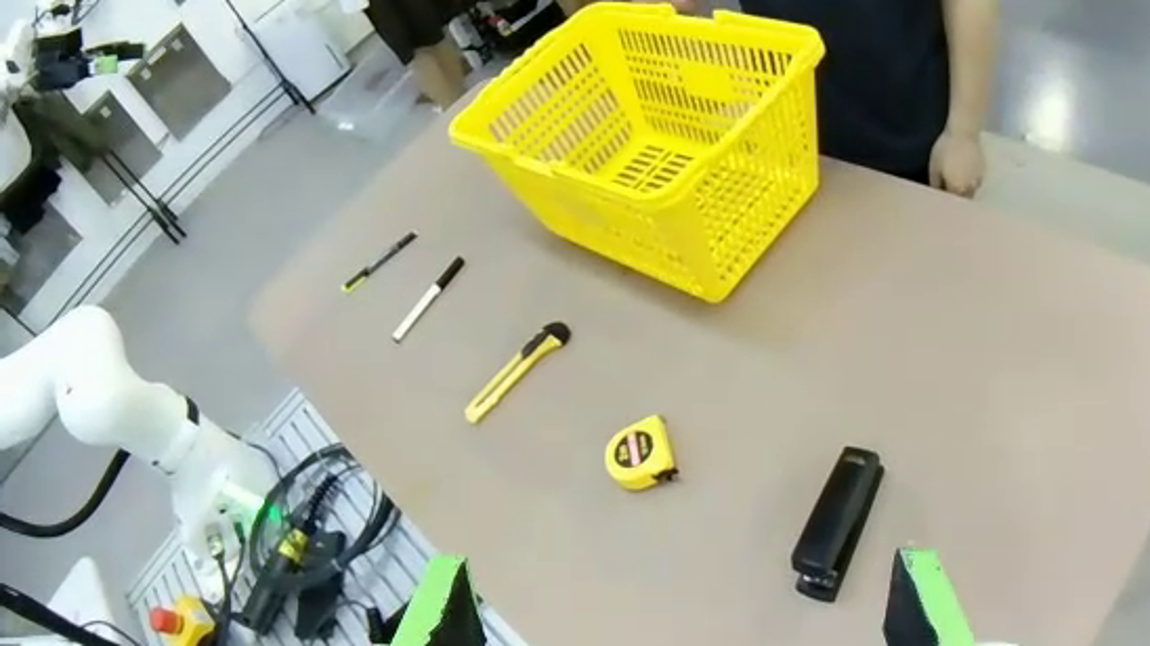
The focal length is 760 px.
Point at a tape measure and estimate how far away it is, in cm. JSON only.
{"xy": [641, 460], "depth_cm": 65.8}
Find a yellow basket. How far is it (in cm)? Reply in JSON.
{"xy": [651, 128], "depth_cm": 95.4}
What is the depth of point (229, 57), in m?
3.522
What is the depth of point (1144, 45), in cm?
210.4
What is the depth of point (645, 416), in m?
0.714
